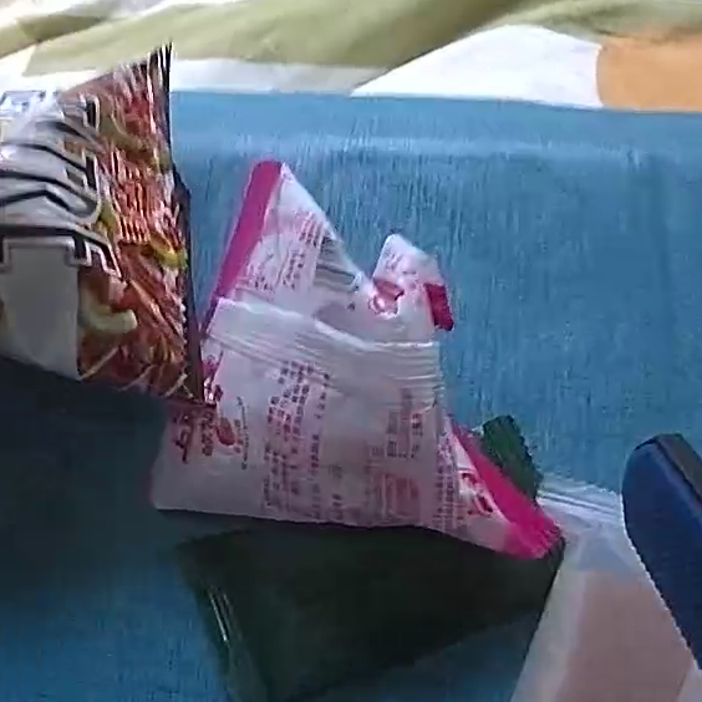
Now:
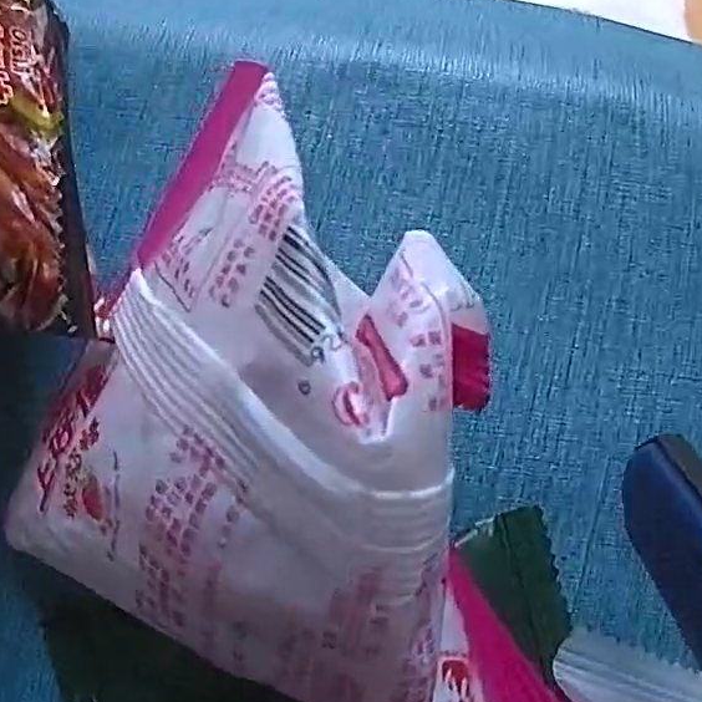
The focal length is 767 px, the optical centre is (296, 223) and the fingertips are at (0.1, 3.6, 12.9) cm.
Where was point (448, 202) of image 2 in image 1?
[422, 232]
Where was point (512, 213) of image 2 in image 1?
[465, 234]
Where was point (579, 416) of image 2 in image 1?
[529, 355]
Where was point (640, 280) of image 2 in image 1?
[557, 267]
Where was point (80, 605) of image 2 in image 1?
[213, 537]
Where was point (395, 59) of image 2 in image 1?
[374, 145]
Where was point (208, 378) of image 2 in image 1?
[291, 327]
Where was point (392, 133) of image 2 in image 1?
[379, 192]
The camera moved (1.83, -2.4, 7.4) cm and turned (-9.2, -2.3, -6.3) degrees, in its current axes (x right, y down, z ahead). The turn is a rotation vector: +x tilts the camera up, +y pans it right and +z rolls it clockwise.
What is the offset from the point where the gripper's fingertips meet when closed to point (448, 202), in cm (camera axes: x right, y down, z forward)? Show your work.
Match in image 1: (422, 232)
Lens distortion: small
Without the rotation = (422, 232) rotated by (9.2, 2.3, 6.3) degrees = (460, 124)
Shift in y = 124 - 202 = -78 px
Pixels from centre = 124 - 223 = -99 px
Depth = (focal length · move down - pixels from centre · move ahead) / shift = (767 · (-2.4) - (-99) · 7.4) / (-78) = (-1840.8 - (-732.6)) / (-78) = -1108.2 / (-78) = 14.2 cm
Right of the camera = (x - centre x) · depth / focal length = (448 - 296) · 14.2 / 767 = 2.8 cm
Down from the camera = (y - centre y) · depth / focal length = (202 - 223) · 14.2 / 767 = -0.4 cm
From the fingertips = (right, down, depth) - fingertips = (2.8, -0.4, 14.2) - (0.1, 3.6, 12.9) = (2.7, -4.0, 1.3) cm
Would the fingertips close on that exact spot? no
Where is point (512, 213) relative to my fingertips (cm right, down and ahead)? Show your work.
Match in image 1: (465, 234)
Lens distortion: small
Without the rotation = (465, 234) rotated by (9.2, 2.3, 6.3) degrees = (504, 130)
Shift in y = 130 - 213 = -83 px
Pixels from centre = 130 - 223 = -93 px
Depth = (focal length · move down - pixels from centre · move ahead) / shift = (767 · (-2.4) - (-93) · 7.4) / (-83) = (-1840.8 - (-688.2)) / (-83) = -1152.6 / (-83) = 13.9 cm
Right of the camera = (x - centre x) · depth / focal length = (512 - 296) · 13.9 / 767 = 3.9 cm
Down from the camera = (y - centre y) · depth / focal length = (213 - 223) · 13.9 / 767 = -0.2 cm
From the fingertips = (right, down, depth) - fingertips = (3.9, -0.2, 13.9) - (0.1, 3.6, 12.9) = (3.8, -3.8, 1.0) cm
Would the fingertips close on that exact spot? no
